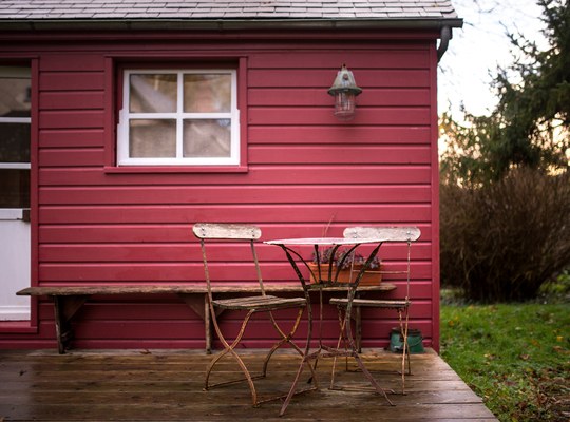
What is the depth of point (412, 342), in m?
4.912
